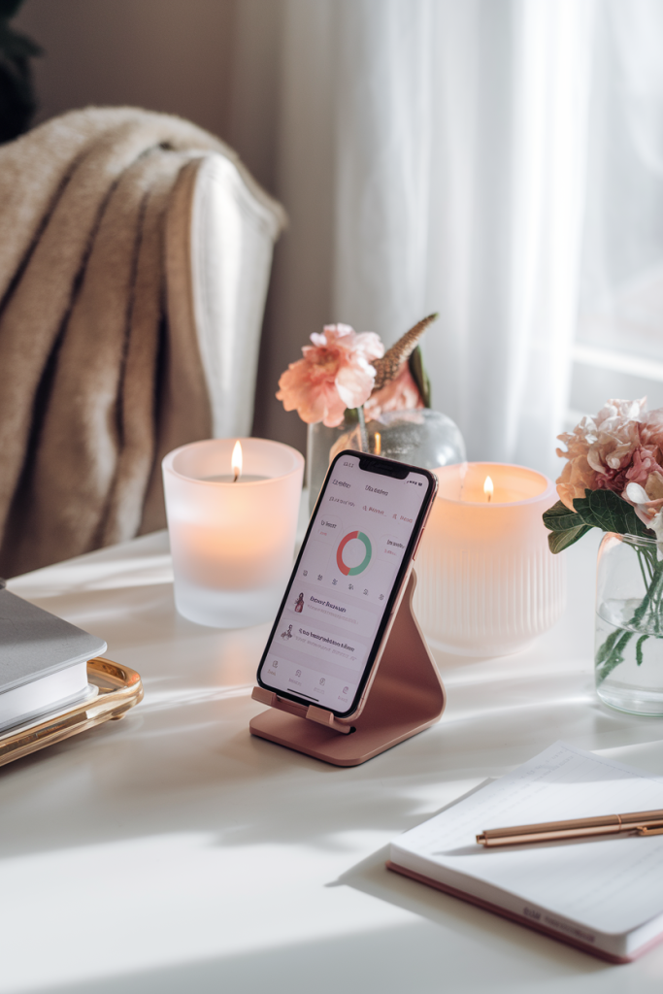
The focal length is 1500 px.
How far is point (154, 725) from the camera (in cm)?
81.6
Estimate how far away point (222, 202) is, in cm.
125.8
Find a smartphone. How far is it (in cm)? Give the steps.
Pixel: (347, 581)
Opposite edges: (303, 703), (390, 460)
Span in pixels = sqrt((390 - 303)^2 + (703 - 460)^2) = 258 px
Physical span ≈ 13.7 cm
Depth = focal length * physical span / span in pixels = 1500 * 13.7 / 258 = 79.7 cm
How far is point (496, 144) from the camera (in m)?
1.240
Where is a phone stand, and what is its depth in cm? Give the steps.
Pixel: (383, 706)
Opposite edges: (288, 747), (433, 662)
Span in pixels = sqrt((433 - 288)^2 + (747 - 662)^2) = 168 px
Physical span ≈ 9.1 cm
Depth = focal length * physical span / span in pixels = 1500 * 9.1 / 168 = 81.2 cm
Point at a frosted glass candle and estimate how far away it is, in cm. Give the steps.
Pixel: (488, 562)
Opposite edges: (482, 655), (494, 462)
Span in pixels = sqrt((494 - 482)^2 + (655 - 462)^2) = 193 px
Physical span ≈ 11.2 cm
Depth = focal length * physical span / span in pixels = 1500 * 11.2 / 193 = 87.0 cm
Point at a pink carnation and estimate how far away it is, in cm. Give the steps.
Pixel: (331, 375)
Opposite edges: (296, 411), (373, 332)
Span in pixels = sqrt((373 - 296)^2 + (411 - 332)^2) = 110 px
Physical span ≈ 6.4 cm
Depth = focal length * physical span / span in pixels = 1500 * 6.4 / 110 = 87.3 cm
